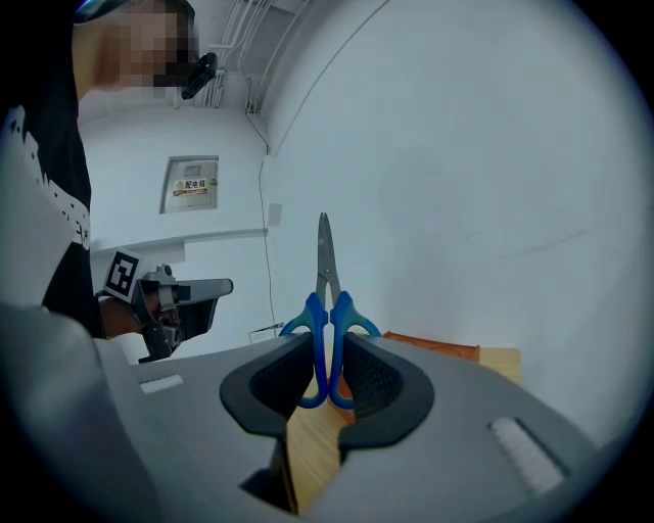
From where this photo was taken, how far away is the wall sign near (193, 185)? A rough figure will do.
About 959 millimetres.

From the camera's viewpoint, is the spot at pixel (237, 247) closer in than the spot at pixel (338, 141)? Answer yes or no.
No.

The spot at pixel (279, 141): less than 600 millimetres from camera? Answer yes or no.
No.

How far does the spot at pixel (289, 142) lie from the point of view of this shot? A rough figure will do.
About 974 millimetres.

